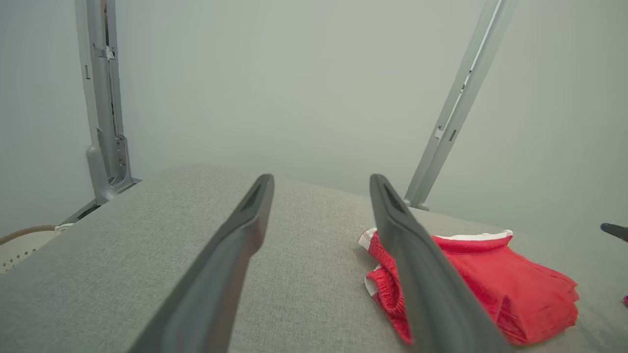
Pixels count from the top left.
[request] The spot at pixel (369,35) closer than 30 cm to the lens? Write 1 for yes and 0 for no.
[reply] 0
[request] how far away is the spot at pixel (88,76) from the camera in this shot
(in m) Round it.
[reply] 0.57 m.
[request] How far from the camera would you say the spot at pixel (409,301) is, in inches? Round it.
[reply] 3 in.
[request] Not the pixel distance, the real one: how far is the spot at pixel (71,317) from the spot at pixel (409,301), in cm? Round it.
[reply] 28 cm.
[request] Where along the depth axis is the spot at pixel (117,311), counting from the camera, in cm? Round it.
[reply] 20 cm.
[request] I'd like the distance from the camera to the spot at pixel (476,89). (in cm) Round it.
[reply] 65 cm.
